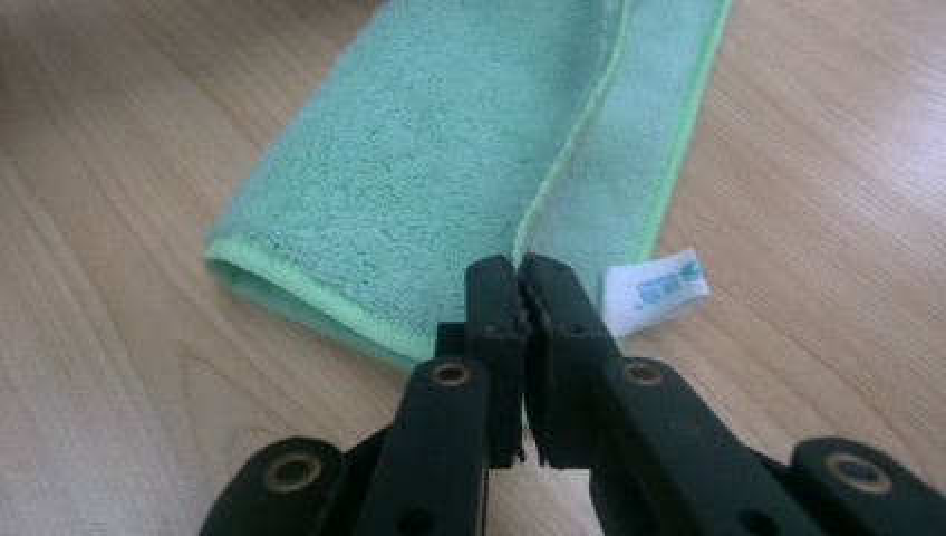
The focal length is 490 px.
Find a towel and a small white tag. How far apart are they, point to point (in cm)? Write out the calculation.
Towel: pixel (485, 139), depth ≈ 17.1 cm
Small white tag: pixel (654, 289), depth ≈ 14.6 cm
Gap in the image plane ≈ 7.2 cm
Depth gap = 17.1 − 14.6 = 2.5 cm
Total distance = √(gap in the image plane² + depth gap²) = √(7.2² + 2.5²) = 7.6 cm
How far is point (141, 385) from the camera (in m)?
0.137
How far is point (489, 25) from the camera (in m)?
0.193
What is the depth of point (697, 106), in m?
0.187
